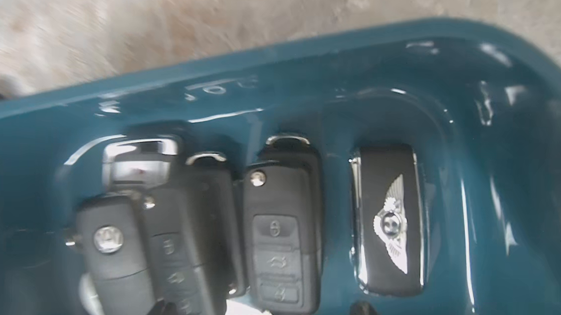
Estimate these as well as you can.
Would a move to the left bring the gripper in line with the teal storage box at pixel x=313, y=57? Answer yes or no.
no
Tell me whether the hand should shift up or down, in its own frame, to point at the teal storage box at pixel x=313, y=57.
up
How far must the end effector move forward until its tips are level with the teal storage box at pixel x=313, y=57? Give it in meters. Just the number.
0.047
